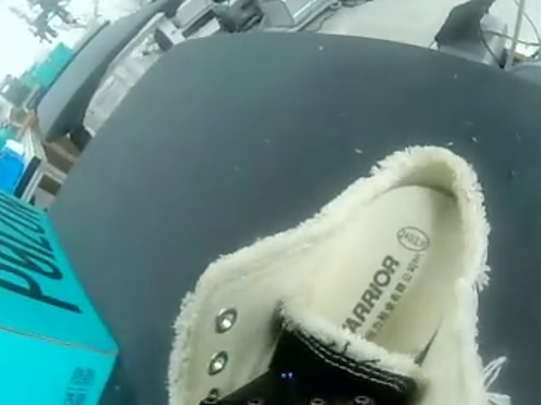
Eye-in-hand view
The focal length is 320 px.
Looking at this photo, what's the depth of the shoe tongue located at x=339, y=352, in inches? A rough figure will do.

approximately 4 in

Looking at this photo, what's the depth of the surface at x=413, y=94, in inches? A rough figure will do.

approximately 9 in

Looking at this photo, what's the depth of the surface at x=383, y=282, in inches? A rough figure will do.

approximately 5 in

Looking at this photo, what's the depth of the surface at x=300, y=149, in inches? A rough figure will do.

approximately 10 in

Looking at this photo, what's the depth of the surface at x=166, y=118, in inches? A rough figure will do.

approximately 15 in

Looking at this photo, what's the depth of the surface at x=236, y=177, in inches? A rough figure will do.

approximately 10 in

